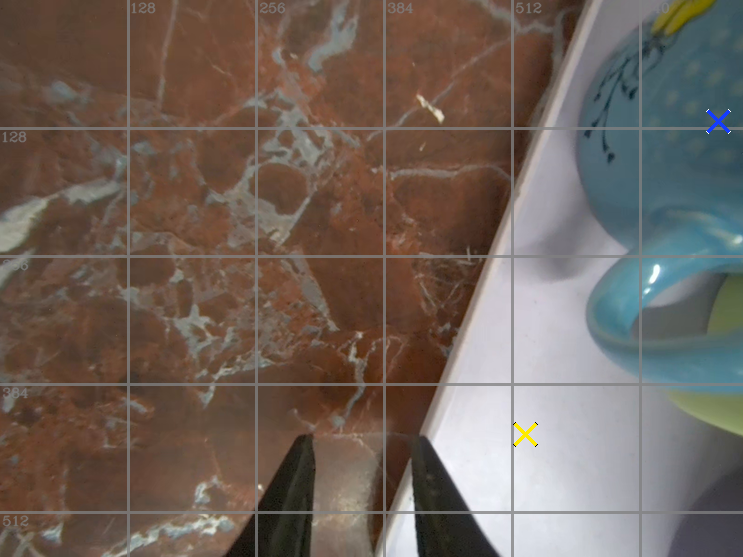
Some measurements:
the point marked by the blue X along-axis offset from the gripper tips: 2 cm.
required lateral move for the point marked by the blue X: Right.
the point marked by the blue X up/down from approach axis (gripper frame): Up by 9 cm.
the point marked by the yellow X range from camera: 11 cm.
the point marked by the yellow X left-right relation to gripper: Right.
